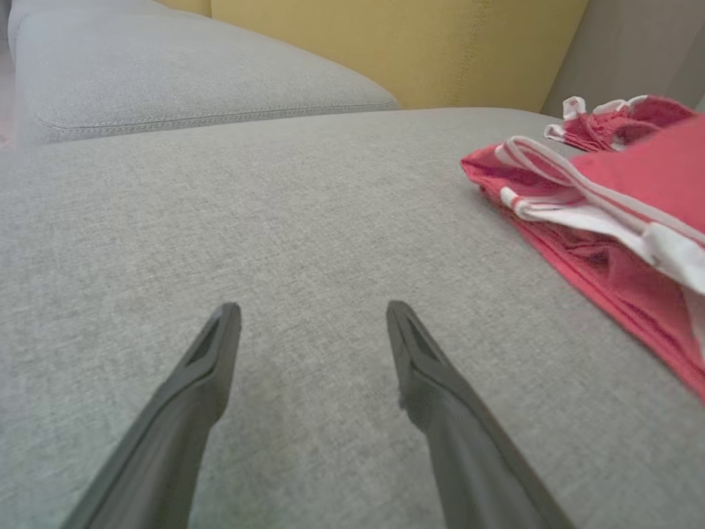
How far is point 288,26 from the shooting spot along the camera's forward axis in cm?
93.8

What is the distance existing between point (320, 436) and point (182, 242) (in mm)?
97

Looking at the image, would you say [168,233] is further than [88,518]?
Yes

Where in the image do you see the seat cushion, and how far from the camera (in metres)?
(54, 259), 0.127 metres

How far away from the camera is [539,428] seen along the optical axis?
11.2 centimetres

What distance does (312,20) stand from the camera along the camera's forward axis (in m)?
0.86

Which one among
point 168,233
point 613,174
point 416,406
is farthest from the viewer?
point 613,174

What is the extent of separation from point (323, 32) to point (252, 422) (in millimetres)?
934

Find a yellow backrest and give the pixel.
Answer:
(394, 41)

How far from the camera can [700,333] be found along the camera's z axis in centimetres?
14.7

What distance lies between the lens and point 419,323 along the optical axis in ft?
0.32

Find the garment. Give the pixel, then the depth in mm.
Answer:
(660, 245), 152 mm

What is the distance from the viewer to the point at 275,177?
205 mm

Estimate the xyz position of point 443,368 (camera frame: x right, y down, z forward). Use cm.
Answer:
(2.0, 2.3, 8.4)

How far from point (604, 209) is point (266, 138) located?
0.20m

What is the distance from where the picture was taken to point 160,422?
0.06 m

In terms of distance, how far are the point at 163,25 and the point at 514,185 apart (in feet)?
2.65

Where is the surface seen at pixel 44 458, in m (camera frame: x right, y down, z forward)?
(-0.074, 0.047, 0.077)

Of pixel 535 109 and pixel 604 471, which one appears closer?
pixel 604 471

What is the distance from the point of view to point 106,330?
107 mm
